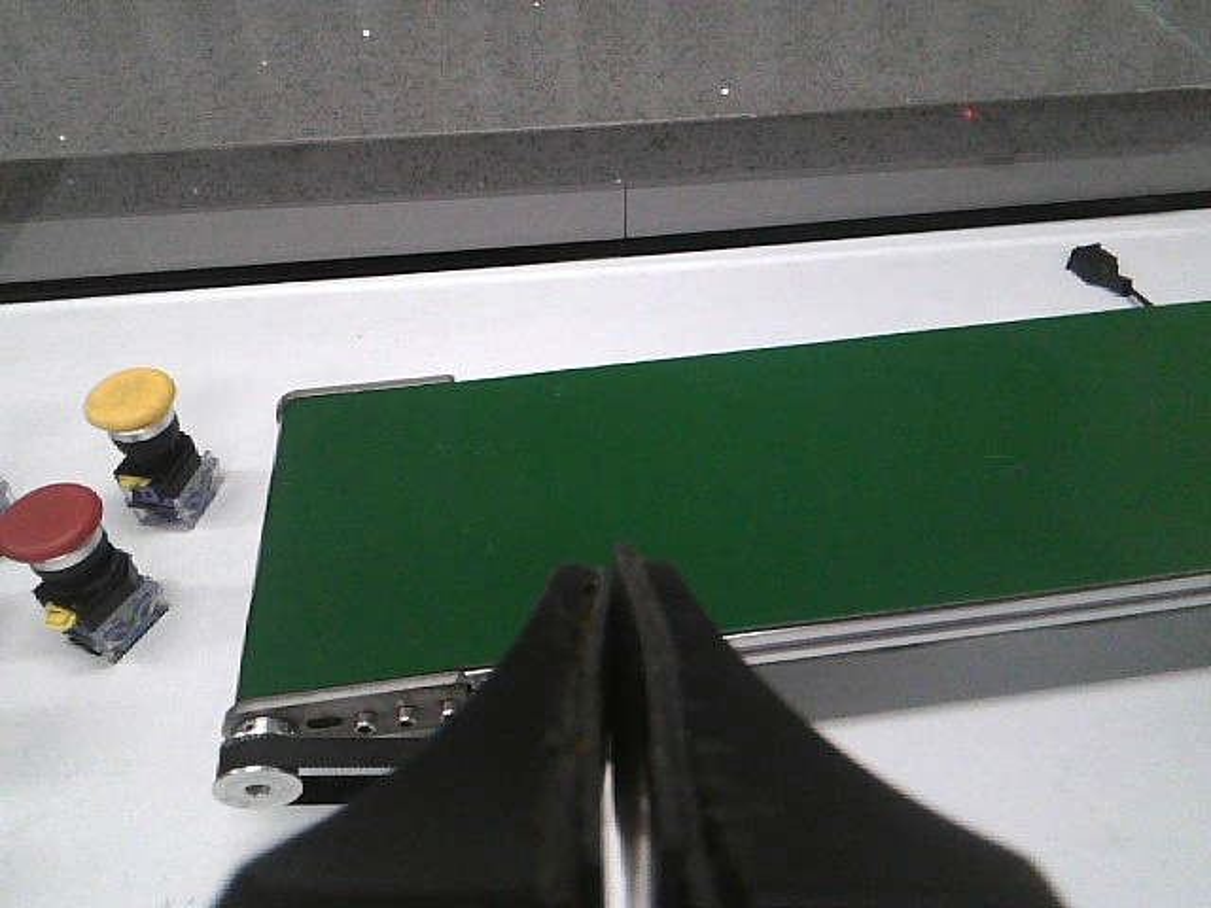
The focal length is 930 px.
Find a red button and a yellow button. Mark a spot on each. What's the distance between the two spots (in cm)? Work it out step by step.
Red button: pixel (52, 521), depth ~ 36.3 cm
Yellow button: pixel (133, 398), depth ~ 41.3 cm
Offset in the image plane ~ 4.9 cm
Depth offset = 41.3 - 36.3 = 5.0 cm
Straight-line distance = sqrt(offset in the image plane**2 + depth offset**2) = sqrt(4.9**2 + 5.0**2) = 7.0 cm
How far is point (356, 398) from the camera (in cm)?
42.0
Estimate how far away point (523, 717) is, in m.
0.08
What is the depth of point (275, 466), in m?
0.39
